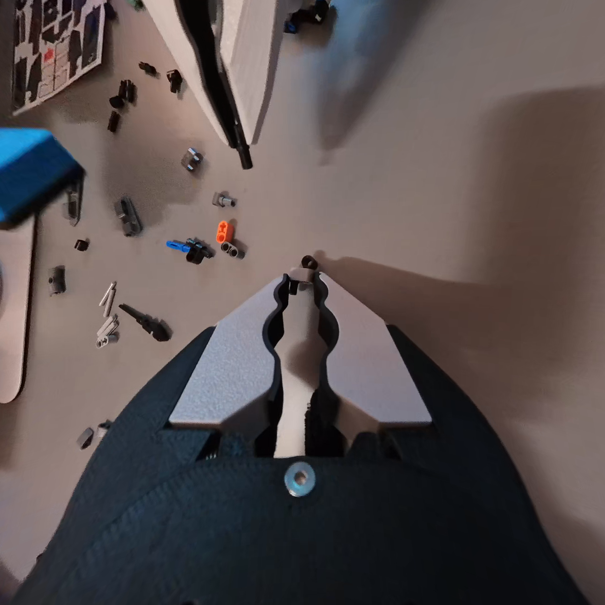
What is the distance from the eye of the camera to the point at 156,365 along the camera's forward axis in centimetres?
19.7

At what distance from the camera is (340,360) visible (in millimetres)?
80

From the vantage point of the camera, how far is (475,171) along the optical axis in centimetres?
13.1

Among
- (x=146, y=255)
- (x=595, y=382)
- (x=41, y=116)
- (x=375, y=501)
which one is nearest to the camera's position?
(x=375, y=501)

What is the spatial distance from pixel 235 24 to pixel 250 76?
12 millimetres

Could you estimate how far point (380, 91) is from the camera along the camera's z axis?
14.8 cm

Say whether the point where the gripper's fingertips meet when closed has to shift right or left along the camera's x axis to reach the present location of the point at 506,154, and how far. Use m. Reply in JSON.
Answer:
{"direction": "right", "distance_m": 0.101}

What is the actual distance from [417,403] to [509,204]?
11.9 cm

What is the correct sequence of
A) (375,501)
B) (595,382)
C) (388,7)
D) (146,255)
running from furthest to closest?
(146,255), (388,7), (595,382), (375,501)

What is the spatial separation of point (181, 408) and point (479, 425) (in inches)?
2.95

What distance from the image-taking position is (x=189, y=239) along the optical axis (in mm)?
184

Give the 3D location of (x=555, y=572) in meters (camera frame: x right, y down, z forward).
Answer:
(0.041, 0.044, 0.041)

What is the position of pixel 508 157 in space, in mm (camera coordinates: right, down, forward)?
(102, -72, 126)

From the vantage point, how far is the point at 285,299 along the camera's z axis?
0.123m

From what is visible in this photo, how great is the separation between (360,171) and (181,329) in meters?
0.164

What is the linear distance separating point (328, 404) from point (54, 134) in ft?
1.215

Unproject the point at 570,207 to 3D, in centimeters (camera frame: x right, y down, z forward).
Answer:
(12.4, -4.4, 11.7)

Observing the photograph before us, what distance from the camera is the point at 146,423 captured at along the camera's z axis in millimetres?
62

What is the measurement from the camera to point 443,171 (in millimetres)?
136

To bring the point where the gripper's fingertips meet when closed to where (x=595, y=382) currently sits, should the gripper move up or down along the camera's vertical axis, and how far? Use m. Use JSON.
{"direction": "down", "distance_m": 0.050}

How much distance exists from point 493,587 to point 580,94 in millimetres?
189

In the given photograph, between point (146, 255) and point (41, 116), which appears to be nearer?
point (146, 255)

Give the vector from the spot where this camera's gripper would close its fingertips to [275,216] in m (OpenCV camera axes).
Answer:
(-0.018, -0.042, 0.017)

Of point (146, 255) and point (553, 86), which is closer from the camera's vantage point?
point (553, 86)

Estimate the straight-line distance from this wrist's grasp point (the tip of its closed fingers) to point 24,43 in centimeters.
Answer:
42.6

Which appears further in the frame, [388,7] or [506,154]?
[388,7]

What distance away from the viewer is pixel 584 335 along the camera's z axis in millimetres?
114
